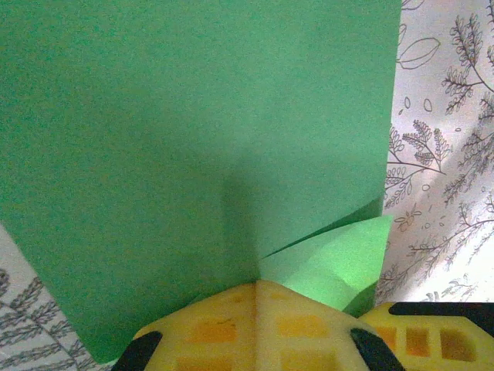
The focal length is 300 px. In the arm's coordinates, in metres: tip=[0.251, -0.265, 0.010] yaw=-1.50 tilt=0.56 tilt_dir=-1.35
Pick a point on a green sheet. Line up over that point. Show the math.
Green sheet: at (184, 138)
Where the gripper would land: (255, 296)
Gap right in the picture ~ -0.018 m
Gap up in the picture ~ 0.052 m
Picture right, in the arm's axes = (cos(yaw), sin(yaw)) = (cos(-1.50), sin(-1.50)) = (0.071, -0.997)
Picture up, in the arm's axes = (-sin(yaw), cos(yaw)) = (0.997, 0.071)
Move = gap right * picture right + gap up * picture up = -0.018 * (0.071, -0.997) + 0.052 * (0.997, 0.071) = (0.051, 0.022) m
New position = tip + move = (0.251, -0.265) + (0.051, 0.022) = (0.302, -0.243) m
Length of the move = sqrt(0.051**2 + 0.022**2) = 0.056 m
Lined up to begin with (within 0.02 m)? 0.056 >= 0.02, so no
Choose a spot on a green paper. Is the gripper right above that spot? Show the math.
Green paper: at (332, 267)
Where the gripper would land: (255, 296)
Gap right in the picture ~ 0.031 m
Gap up in the picture ~ 0.000 m
Picture right, in the arm's axes = (cos(yaw), sin(yaw)) = (cos(-1.50), sin(-1.50)) = (0.071, -0.997)
Picture up, in the arm's axes = (-sin(yaw), cos(yaw)) = (0.997, 0.071)
Move = gap right * picture right + gap up * picture up = 0.031 * (0.071, -0.997) + 0.000 * (0.997, 0.071) = (0.002, -0.031) m
New position = tip + move = (0.251, -0.265) + (0.002, -0.031) = (0.253, -0.296) m
Length of the move = sqrt(0.002**2 + (-0.031)**2) = 0.031 m
Lined up (within 0.02 m)? 0.031 >= 0.02, so no
